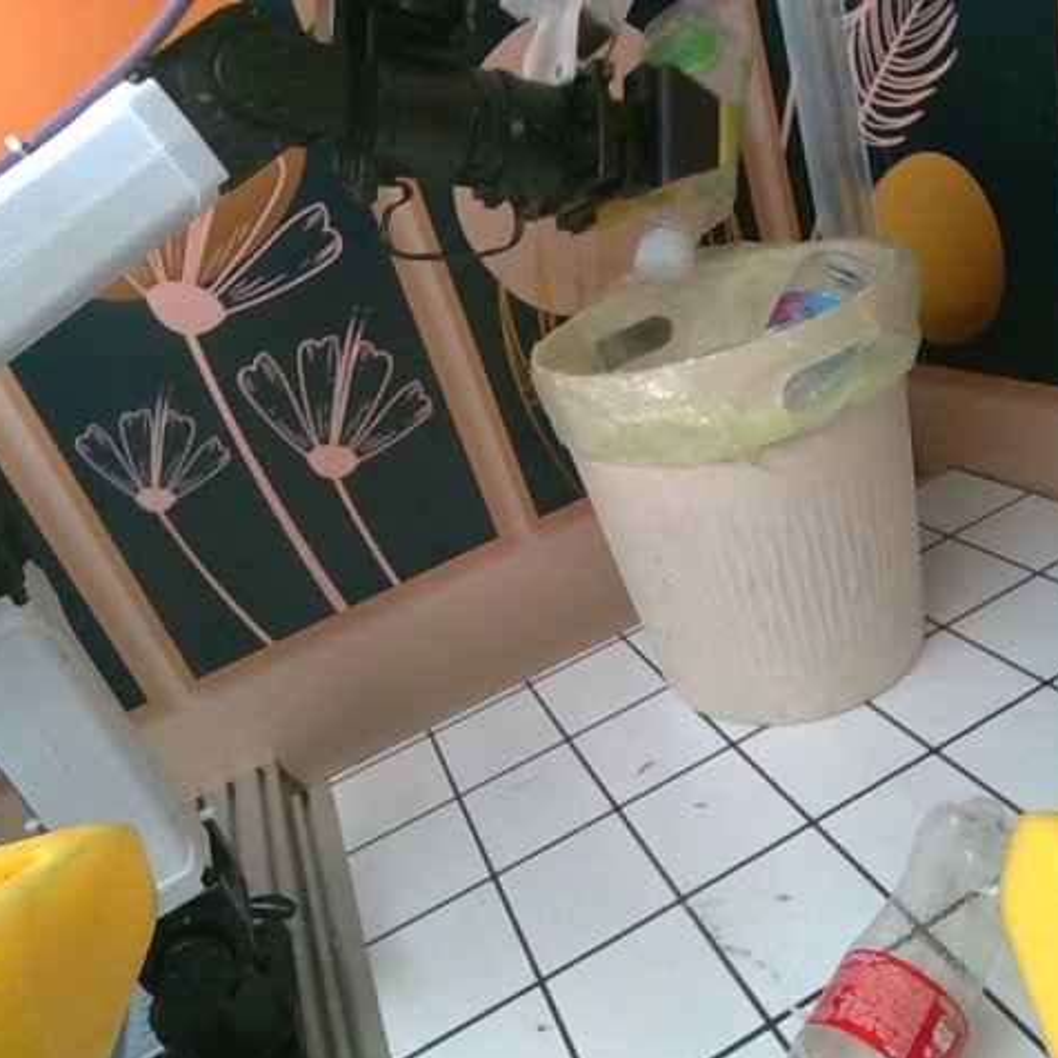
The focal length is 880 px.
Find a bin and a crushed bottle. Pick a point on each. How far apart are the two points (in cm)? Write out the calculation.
Bin: pixel (756, 505), depth ~ 55.8 cm
Crushed bottle: pixel (894, 1010), depth ~ 39.0 cm
Offset in the image plane ~ 23.4 cm
Depth offset = 55.8 - 39.0 = 16.8 cm
Distance = sqrt(offset in the image plane**2 + depth offset**2) = sqrt(23.4**2 + 16.8**2) = 28.8 cm
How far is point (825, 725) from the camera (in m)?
0.647
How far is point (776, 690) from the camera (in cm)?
64.3
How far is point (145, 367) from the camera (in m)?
0.698
